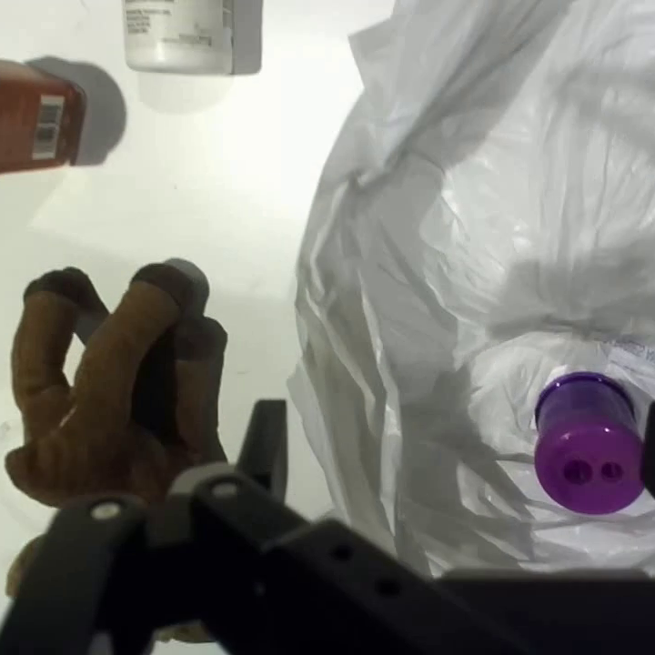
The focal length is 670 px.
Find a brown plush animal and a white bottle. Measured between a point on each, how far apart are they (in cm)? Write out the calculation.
Brown plush animal: at (90, 451), depth ≈ 30.3 cm
White bottle: at (179, 39), depth ≈ 27.3 cm
Offset across the image ≈ 18.1 cm
Depth offset = 30.3 - 27.3 = 3.0 cm
Distance = √(offset across the image² + depth offset²) = √(18.1² + 3.0²) = 18.3 cm
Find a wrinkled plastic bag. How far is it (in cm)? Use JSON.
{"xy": [612, 207], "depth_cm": 28.8}
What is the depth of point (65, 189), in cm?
35.5
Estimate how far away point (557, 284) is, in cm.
30.3
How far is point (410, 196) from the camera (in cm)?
30.8
